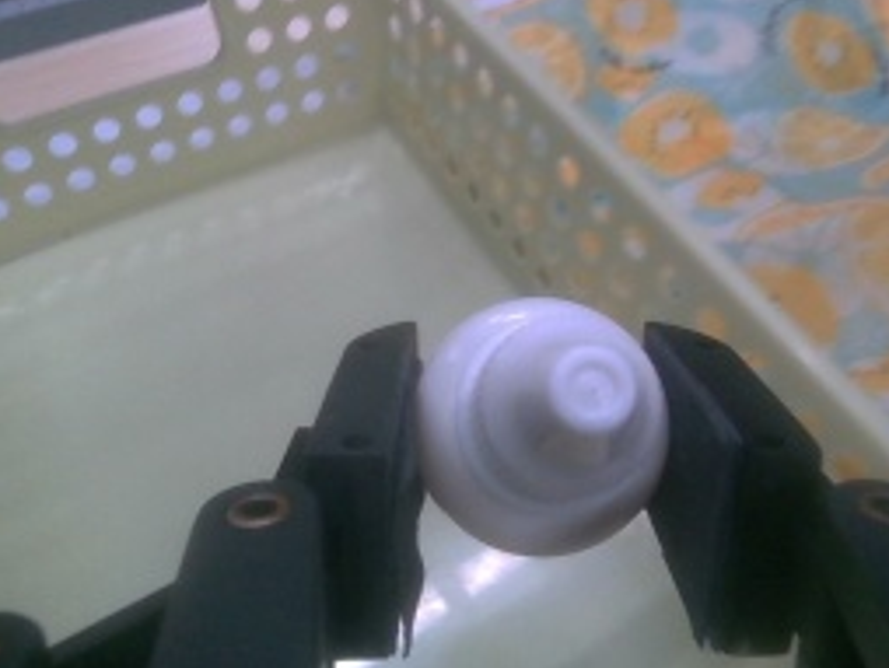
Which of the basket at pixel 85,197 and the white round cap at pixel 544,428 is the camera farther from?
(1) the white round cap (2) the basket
2

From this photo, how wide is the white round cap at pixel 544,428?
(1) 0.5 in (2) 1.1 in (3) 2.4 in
2

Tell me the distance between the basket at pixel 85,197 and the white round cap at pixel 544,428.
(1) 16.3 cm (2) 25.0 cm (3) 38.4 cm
2

